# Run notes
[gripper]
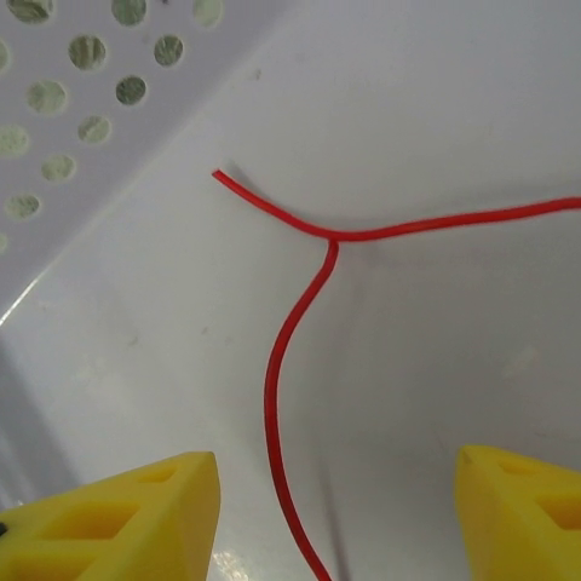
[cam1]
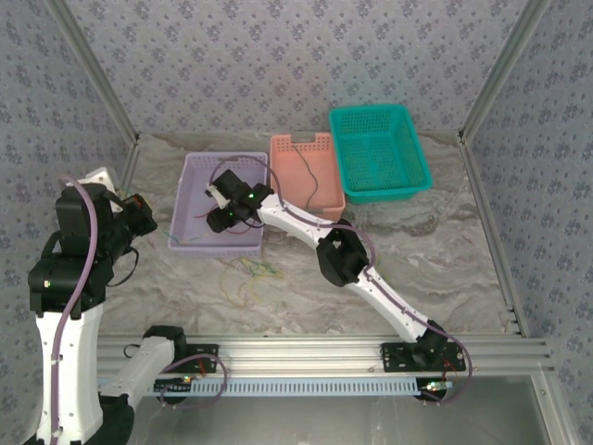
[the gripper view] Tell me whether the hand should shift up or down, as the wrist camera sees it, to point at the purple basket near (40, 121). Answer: Up
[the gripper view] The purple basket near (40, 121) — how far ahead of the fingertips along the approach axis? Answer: 6 centimetres
